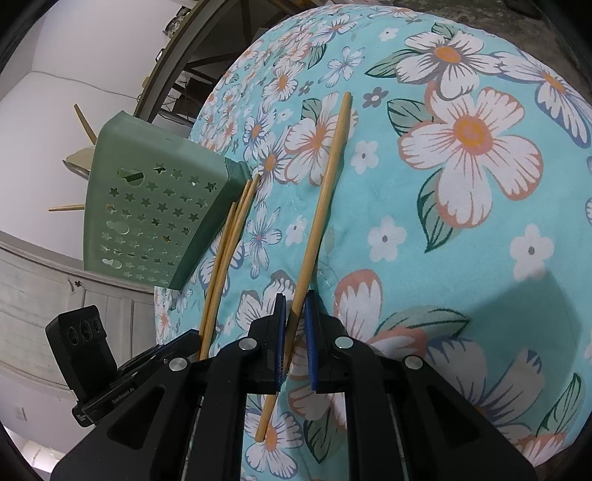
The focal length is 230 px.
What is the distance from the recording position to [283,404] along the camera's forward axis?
0.344 feet

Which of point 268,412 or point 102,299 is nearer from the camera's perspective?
point 268,412

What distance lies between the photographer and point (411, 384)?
0.05 m

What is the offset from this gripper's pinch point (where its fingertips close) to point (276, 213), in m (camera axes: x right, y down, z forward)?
(-0.012, -0.057, 0.020)

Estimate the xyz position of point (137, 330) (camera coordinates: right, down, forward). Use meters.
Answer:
(-1.108, 0.612, 1.254)

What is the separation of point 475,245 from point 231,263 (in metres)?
0.16

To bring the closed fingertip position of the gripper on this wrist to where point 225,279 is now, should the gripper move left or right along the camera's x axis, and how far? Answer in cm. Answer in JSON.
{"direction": "left", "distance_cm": 5.7}

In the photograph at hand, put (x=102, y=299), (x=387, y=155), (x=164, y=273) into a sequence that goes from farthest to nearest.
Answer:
(x=102, y=299) > (x=164, y=273) > (x=387, y=155)

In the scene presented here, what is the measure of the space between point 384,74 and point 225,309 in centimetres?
20.2

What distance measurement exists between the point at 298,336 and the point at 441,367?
7.2cm

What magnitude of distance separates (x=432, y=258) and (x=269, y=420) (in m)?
0.13

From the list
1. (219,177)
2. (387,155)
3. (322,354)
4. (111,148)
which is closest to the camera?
(322,354)

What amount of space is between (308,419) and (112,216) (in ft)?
0.72

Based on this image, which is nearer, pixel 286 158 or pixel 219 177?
pixel 286 158

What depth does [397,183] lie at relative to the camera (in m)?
0.09

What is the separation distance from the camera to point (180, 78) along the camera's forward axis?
1287 millimetres

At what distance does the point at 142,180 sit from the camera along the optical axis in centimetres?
15.0

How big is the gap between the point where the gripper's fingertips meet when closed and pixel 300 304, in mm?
20

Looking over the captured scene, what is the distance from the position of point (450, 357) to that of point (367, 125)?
0.12 meters

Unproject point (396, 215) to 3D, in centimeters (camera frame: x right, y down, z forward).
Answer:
(4.3, -1.2, 8.7)

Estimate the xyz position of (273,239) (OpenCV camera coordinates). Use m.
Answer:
(-0.013, -0.003, 0.145)

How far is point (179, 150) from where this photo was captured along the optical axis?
0.518ft

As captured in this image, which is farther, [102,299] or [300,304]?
[102,299]

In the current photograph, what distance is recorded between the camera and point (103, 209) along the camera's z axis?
0.493 feet

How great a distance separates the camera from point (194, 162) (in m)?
0.16

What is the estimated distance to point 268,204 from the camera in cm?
15.9

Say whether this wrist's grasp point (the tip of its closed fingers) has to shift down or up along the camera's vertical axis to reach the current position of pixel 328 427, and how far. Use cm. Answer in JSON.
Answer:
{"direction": "down", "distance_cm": 5.1}
